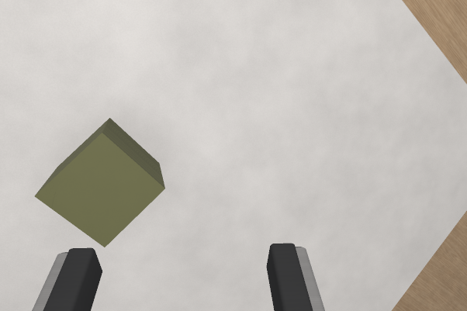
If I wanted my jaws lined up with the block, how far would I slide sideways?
Left by 0.05 m
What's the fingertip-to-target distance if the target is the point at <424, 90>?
0.30 m
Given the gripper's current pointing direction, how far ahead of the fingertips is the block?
0.06 m
